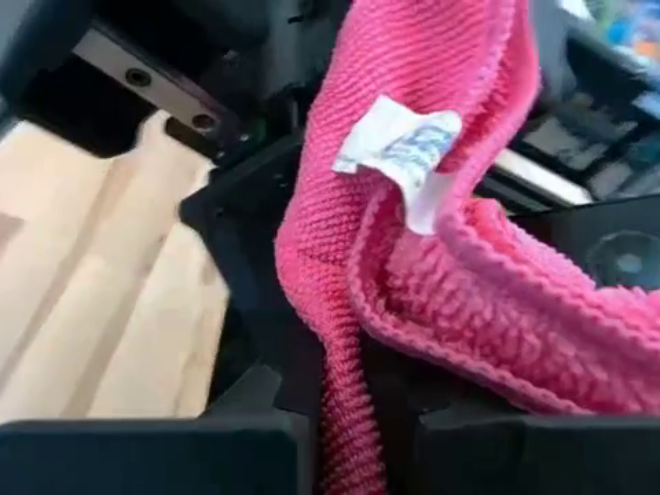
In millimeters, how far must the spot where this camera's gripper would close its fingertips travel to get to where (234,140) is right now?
56

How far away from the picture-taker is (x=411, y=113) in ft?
0.303

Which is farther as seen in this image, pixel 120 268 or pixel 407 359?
pixel 120 268

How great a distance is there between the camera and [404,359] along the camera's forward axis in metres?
0.075

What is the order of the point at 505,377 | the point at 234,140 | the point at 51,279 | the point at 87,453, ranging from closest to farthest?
1. the point at 87,453
2. the point at 505,377
3. the point at 234,140
4. the point at 51,279

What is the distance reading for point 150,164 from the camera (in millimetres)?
368

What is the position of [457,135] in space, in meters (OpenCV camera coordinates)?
(0.024, -0.022, 0.089)

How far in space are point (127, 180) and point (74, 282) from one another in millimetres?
105

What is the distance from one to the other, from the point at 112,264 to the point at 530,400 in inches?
11.21

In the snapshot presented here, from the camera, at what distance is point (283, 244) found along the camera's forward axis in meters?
0.095

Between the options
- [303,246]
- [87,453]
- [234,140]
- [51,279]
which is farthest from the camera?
[51,279]

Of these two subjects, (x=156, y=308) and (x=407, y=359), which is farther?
(x=156, y=308)

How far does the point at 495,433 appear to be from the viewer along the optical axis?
0.042 m

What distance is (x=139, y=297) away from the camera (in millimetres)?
288

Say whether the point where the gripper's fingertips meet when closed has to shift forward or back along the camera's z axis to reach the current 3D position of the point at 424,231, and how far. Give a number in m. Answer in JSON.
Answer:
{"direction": "back", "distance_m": 0.024}

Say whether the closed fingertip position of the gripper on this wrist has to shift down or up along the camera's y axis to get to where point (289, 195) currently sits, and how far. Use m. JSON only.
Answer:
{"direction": "up", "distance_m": 0.032}

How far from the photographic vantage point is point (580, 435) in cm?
3.6

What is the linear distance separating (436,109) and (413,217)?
2.5 cm

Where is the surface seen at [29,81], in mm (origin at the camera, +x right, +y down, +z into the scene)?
(-73, -40, 102)

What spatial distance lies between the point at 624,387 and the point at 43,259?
30.3 cm

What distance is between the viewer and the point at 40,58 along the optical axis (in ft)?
0.331

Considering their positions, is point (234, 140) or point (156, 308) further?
point (156, 308)

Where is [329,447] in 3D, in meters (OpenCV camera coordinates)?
(0.000, 0.033, 0.074)

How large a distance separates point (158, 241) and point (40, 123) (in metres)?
0.225

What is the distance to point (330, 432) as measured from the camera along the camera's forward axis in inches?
2.91

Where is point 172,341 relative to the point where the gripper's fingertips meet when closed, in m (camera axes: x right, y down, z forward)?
(-0.103, 0.042, 0.172)

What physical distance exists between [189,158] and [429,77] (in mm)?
340
